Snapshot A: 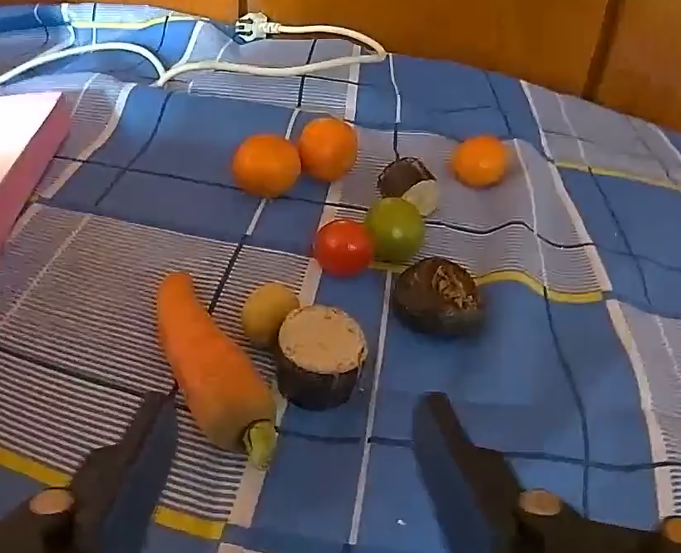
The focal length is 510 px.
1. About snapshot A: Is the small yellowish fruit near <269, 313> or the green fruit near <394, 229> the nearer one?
the small yellowish fruit
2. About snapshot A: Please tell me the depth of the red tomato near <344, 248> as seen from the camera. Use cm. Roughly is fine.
25 cm
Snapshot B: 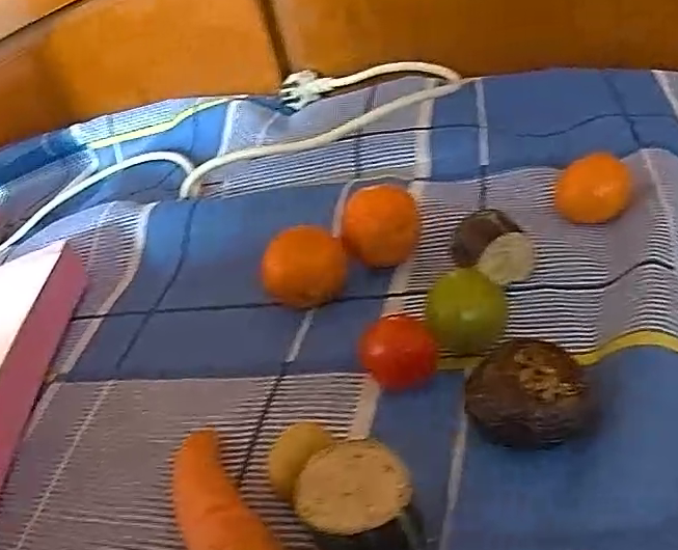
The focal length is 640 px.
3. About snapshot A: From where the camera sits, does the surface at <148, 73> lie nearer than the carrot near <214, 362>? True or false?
false
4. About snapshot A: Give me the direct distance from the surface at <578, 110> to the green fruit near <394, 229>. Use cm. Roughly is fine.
33 cm
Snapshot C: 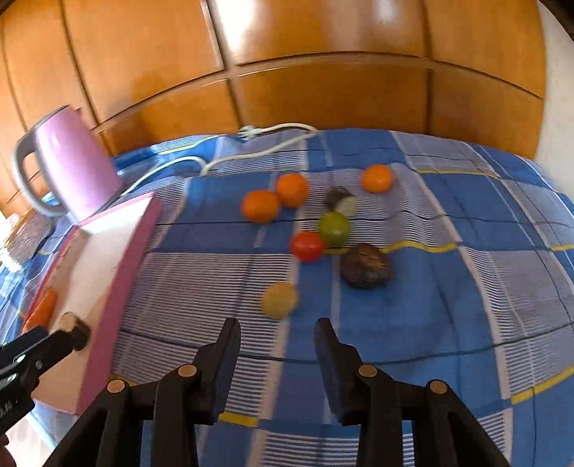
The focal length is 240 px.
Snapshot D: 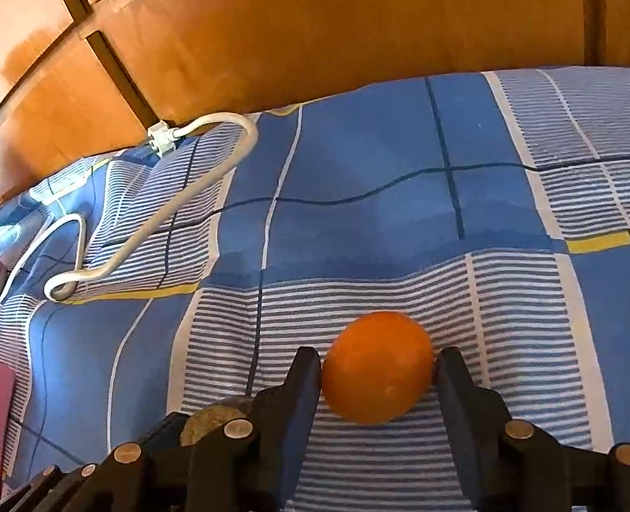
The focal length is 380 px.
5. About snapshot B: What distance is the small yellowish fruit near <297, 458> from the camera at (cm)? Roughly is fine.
20 cm
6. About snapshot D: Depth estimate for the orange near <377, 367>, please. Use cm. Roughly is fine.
11 cm
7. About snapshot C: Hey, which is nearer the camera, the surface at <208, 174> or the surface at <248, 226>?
the surface at <248, 226>
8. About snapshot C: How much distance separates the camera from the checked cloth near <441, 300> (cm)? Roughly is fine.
16 cm
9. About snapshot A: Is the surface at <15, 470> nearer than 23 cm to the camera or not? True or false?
true
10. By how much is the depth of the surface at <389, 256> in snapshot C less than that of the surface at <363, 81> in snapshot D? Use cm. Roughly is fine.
6 cm
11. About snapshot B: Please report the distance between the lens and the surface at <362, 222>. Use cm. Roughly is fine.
30 cm
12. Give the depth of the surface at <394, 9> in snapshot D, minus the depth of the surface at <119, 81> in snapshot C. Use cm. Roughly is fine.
-17 cm
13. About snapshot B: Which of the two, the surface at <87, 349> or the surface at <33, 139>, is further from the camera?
the surface at <33, 139>
